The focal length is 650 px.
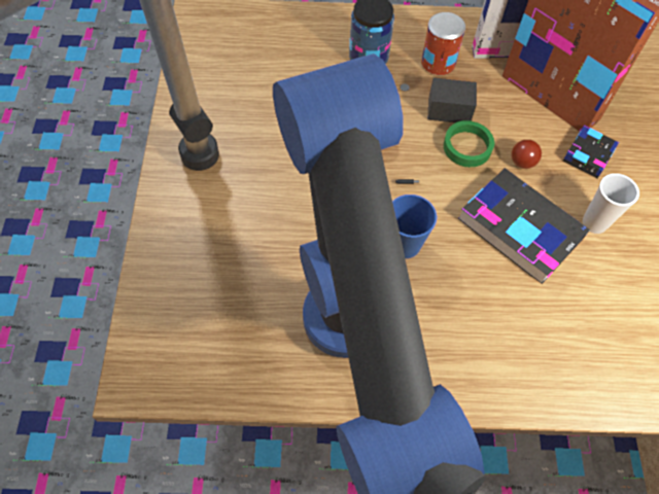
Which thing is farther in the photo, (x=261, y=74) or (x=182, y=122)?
(x=261, y=74)

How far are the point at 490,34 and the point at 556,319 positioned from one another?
0.611 m

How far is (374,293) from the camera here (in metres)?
0.672

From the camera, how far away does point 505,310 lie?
1125mm

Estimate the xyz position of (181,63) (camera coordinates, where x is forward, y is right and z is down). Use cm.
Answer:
(102.6, -23.2, -28.9)

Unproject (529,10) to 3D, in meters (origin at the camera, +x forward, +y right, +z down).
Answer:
(1.221, 0.375, -0.442)

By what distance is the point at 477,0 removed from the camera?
103.56 inches

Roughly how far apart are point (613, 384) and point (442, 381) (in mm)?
280

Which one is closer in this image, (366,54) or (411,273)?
(411,273)

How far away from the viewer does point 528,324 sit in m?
1.113

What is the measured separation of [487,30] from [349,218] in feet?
2.719

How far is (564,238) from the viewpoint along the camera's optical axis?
3.798 feet

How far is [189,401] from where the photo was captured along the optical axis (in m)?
1.037

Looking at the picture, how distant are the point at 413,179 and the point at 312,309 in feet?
1.108

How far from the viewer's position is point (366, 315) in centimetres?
67.1

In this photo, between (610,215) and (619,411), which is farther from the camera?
(610,215)

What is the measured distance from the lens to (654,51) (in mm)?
1427

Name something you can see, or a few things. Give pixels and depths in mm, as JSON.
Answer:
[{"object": "jar", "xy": [371, 29], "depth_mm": 1283}, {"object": "ball", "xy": [526, 153], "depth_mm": 1224}, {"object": "can", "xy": [443, 43], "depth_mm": 1298}]
